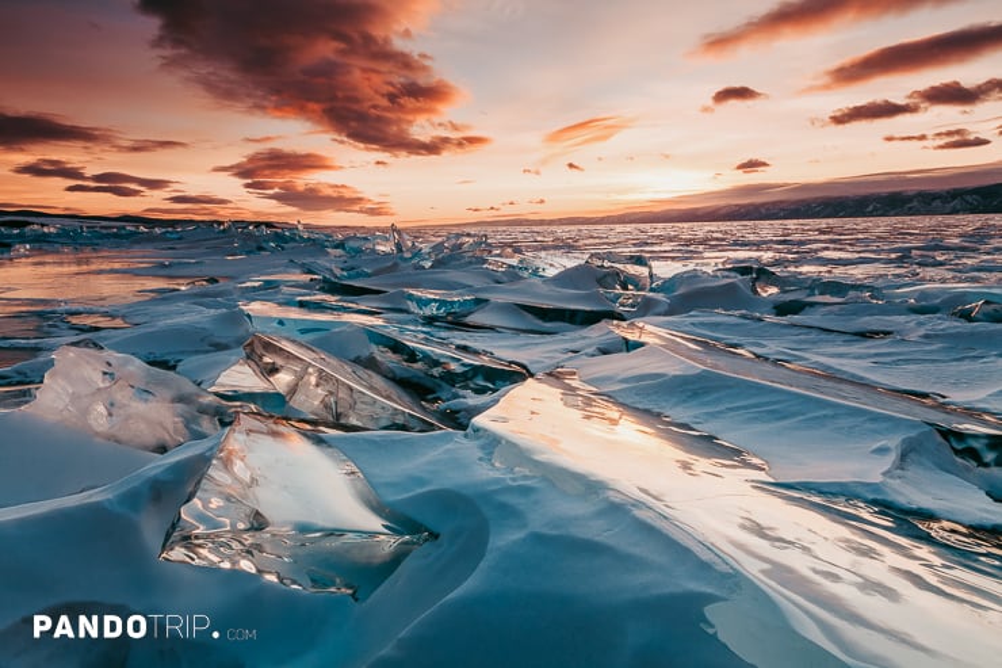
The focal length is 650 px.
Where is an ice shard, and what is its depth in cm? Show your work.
Pixel: (290, 514)
Opposite edges: (198, 489), (423, 544)
Apparent size = sqrt((423 - 198)**2 + (544 - 489)**2) = 232 px
Real size ~ 48.0 cm
Distance = focal length * real size / apparent size = 650 * 48.0 / 232 = 134.5 cm
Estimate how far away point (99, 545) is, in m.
1.289
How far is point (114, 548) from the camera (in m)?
1.290
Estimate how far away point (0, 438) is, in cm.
191.3
